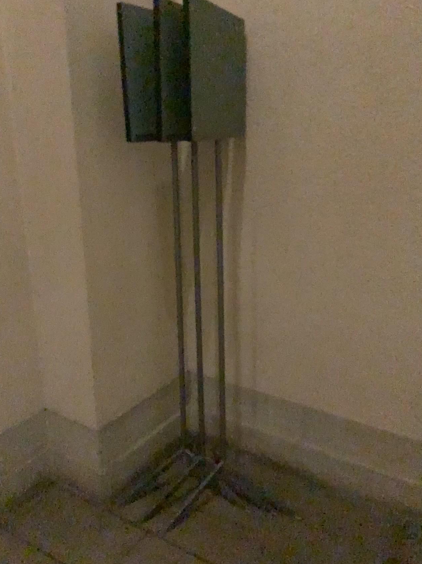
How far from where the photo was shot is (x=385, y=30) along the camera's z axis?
5.44ft

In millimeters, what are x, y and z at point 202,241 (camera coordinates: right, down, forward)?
(-35, -171, 2219)

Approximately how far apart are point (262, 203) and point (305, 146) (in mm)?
281

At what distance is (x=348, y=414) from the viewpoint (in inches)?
83.0

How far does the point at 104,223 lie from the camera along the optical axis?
1.89 m

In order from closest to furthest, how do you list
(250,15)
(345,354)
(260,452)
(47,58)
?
1. (47,58)
2. (250,15)
3. (345,354)
4. (260,452)

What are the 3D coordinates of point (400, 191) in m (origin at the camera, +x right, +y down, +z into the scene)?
(0.63, -0.30, 1.77)

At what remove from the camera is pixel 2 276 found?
6.33ft

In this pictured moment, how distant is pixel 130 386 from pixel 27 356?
16.8 inches

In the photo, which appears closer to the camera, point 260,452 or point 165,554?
point 165,554

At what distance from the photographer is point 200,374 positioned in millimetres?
2436

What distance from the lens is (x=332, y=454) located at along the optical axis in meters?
2.19

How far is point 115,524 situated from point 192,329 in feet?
2.70

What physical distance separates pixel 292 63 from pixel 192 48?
44 centimetres

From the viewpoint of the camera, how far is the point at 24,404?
6.95 ft

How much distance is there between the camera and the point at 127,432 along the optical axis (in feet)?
7.28

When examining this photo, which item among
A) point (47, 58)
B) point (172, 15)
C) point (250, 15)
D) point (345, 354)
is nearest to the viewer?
point (172, 15)

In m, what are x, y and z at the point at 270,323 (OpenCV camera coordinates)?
(0.24, 0.17, 2.20)

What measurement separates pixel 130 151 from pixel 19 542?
148cm

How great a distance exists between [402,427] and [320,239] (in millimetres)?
758

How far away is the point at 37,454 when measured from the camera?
7.09 ft

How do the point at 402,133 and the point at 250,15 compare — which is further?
the point at 250,15

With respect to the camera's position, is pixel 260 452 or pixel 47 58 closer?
pixel 47 58
